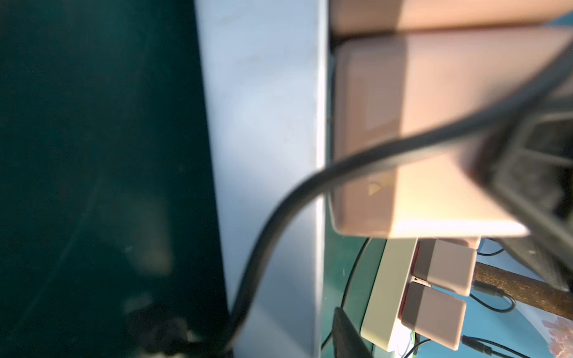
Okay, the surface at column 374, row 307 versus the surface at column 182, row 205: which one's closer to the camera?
surface at column 182, row 205
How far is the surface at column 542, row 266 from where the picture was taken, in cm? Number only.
5.1
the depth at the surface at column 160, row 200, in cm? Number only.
6.3
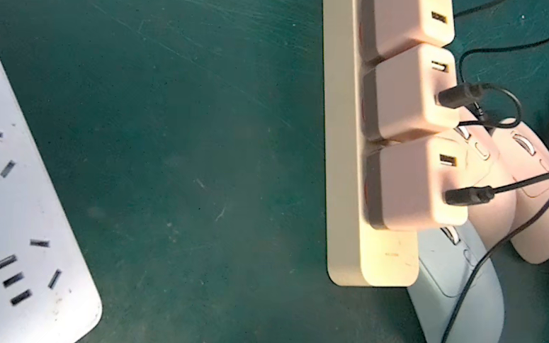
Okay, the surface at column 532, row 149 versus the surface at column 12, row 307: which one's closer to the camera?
surface at column 12, row 307
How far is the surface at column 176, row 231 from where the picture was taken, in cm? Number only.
23.2
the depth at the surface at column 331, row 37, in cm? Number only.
29.4
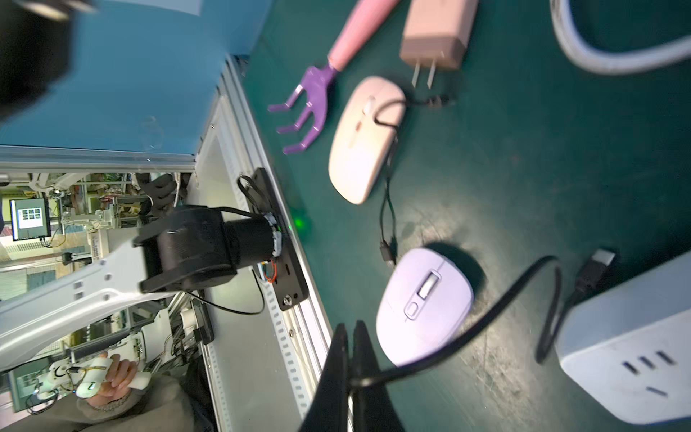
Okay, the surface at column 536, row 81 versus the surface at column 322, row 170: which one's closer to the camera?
surface at column 536, row 81
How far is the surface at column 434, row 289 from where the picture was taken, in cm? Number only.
18.1
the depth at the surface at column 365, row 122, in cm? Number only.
21.9
